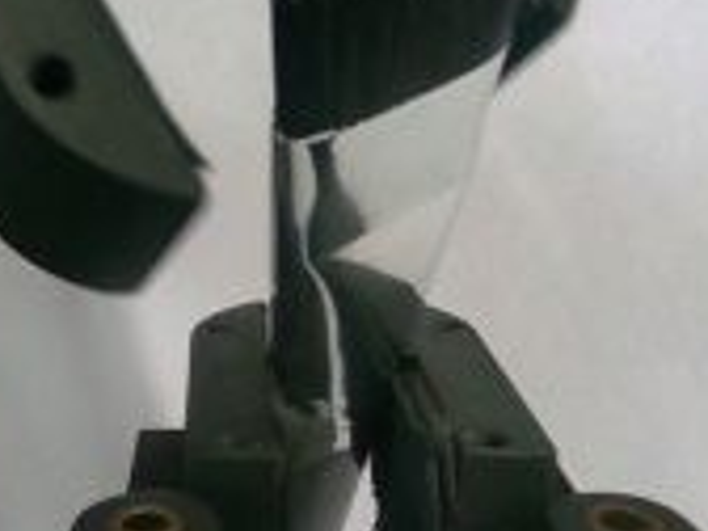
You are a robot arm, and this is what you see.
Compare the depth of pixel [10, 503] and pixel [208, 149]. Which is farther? pixel [208, 149]
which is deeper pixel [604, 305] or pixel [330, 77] pixel [604, 305]
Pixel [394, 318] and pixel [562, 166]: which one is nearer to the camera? pixel [394, 318]
